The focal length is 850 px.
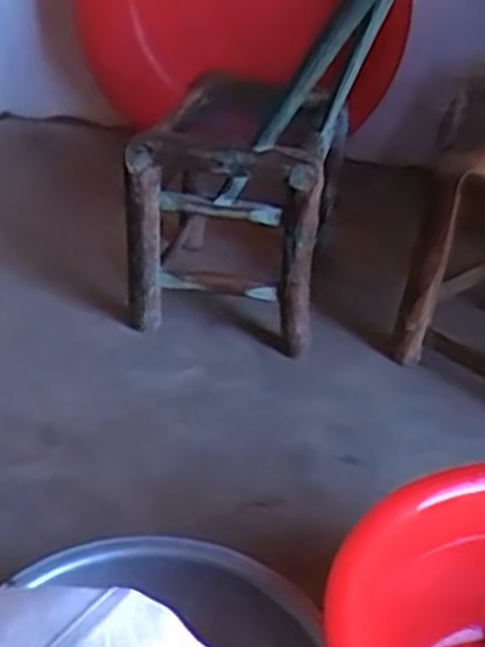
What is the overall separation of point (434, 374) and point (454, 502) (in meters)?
0.44

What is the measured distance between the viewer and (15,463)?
1.07 m

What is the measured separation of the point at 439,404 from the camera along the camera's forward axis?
1.21 m

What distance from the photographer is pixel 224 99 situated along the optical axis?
4.372 feet

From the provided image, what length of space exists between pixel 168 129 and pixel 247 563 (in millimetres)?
596

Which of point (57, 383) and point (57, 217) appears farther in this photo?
point (57, 217)

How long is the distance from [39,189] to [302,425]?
35.02 inches

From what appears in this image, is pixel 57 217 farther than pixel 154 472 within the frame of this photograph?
Yes

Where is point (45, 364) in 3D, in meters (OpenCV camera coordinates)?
(-0.288, 0.059, 1.230)

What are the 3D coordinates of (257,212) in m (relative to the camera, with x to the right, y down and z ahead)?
(0.019, -0.149, 1.170)

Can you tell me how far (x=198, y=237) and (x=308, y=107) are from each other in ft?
0.98

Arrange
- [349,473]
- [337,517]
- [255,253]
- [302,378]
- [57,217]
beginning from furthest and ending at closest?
1. [57,217]
2. [255,253]
3. [302,378]
4. [349,473]
5. [337,517]

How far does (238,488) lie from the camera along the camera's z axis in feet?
3.48

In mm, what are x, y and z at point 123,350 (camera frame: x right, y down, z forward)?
(-179, 41, 1273)

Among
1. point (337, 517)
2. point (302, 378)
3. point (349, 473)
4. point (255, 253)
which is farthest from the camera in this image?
point (255, 253)

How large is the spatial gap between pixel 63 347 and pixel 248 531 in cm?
43.0

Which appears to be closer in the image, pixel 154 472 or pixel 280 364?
pixel 154 472

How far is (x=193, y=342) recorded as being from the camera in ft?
4.25

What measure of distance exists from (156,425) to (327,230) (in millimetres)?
525

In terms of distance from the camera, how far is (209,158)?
111.6cm

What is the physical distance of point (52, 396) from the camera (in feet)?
3.82

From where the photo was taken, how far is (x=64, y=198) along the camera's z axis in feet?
5.62

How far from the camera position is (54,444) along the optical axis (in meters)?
1.10
